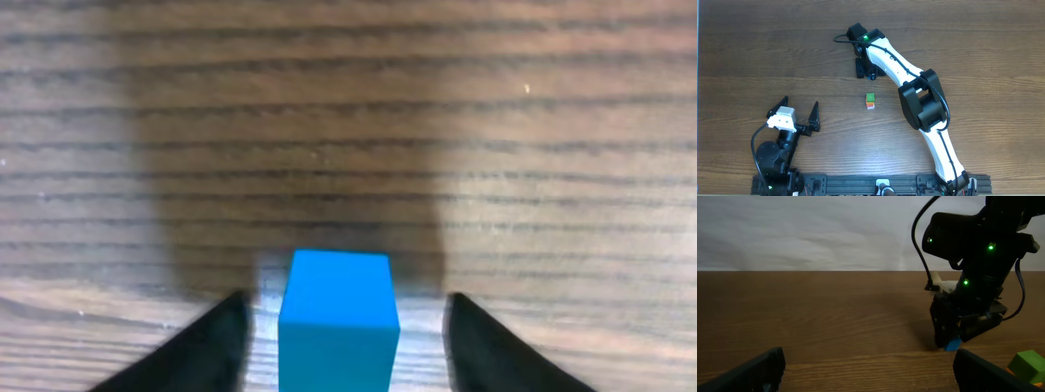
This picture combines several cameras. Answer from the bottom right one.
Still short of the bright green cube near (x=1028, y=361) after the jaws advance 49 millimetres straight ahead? yep
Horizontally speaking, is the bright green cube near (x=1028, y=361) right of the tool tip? yep
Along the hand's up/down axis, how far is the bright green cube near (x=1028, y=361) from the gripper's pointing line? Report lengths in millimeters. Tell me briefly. About 96 millimetres down.
